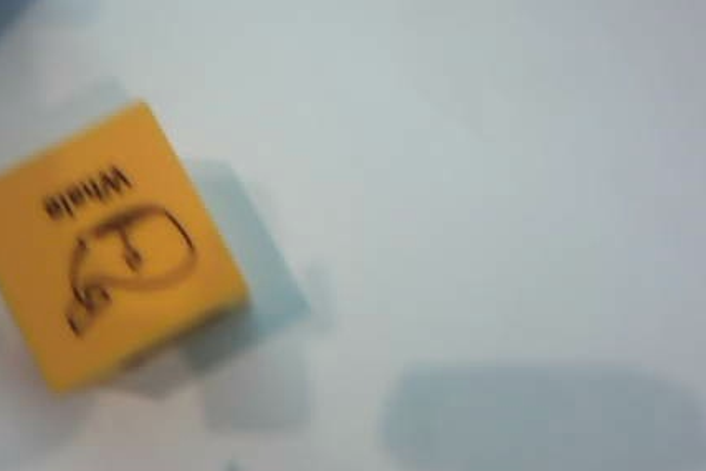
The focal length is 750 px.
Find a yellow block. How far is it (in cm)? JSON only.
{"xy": [104, 252], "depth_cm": 17.0}
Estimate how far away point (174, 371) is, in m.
0.214
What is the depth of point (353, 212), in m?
0.223
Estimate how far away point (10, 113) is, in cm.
22.6
